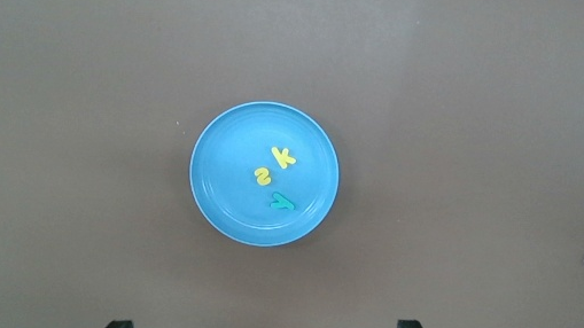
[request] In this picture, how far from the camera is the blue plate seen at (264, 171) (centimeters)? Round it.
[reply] 61 cm
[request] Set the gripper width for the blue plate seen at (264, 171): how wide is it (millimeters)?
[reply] 196 mm
